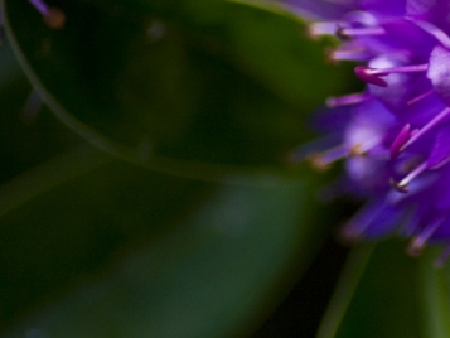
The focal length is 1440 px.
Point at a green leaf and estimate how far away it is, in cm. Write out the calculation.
Position in the image: (174, 71)
Edge pixels: (8, 28), (318, 106)
Apparent size = sqrt((318 - 8)^2 + (106 - 28)^2) = 320 px
Physical size: about 2.9 cm
Distance from the camera = focal length * physical size / apparent size = 1440 * 2.9 / 320 = 13.1 cm
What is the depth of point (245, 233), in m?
0.155
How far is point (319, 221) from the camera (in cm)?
15.7
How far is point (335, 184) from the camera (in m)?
0.145
